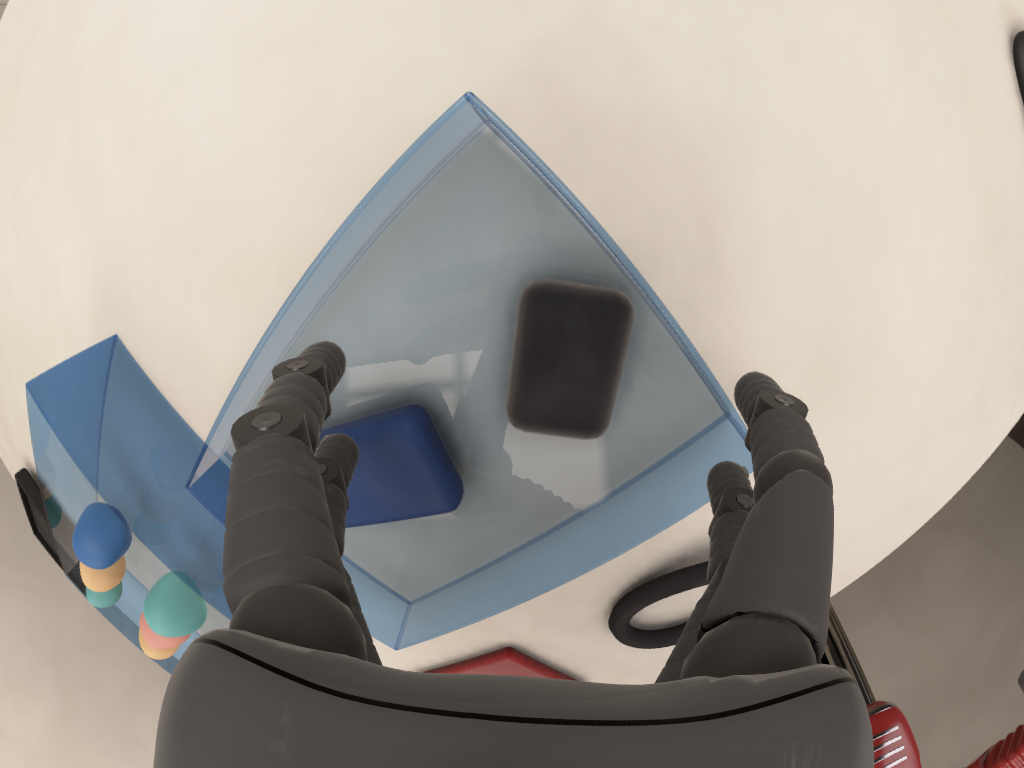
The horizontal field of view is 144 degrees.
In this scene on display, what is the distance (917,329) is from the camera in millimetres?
155

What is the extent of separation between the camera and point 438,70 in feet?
0.438

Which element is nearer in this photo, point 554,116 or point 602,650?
point 554,116

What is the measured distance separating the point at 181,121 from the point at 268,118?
0.231 feet

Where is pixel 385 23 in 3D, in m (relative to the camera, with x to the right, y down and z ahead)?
(-0.056, -0.159, 0.123)

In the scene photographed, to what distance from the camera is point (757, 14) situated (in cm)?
10.4

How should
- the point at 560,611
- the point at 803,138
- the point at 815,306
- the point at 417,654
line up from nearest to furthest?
1. the point at 803,138
2. the point at 815,306
3. the point at 560,611
4. the point at 417,654

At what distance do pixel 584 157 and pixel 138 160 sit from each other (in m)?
0.266

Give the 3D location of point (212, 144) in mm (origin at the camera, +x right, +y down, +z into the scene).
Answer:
(-158, -127, 147)

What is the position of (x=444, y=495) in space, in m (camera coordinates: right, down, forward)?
(-0.033, 0.054, 0.190)

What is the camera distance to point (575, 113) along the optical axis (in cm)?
13.8

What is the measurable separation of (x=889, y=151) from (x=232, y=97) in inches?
13.36

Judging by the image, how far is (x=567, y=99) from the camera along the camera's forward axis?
13.6 centimetres

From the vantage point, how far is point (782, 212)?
14.5 centimetres

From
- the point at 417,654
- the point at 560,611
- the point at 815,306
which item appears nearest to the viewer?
the point at 815,306

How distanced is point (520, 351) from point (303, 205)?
0.406 feet

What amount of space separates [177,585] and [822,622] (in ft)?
1.358

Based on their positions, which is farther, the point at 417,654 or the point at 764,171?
the point at 417,654

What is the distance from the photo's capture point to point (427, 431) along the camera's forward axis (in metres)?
0.183

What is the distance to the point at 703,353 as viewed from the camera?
0.176 metres

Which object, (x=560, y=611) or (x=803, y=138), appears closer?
(x=803, y=138)

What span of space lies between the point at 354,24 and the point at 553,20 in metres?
0.089

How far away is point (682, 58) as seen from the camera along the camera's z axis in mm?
122
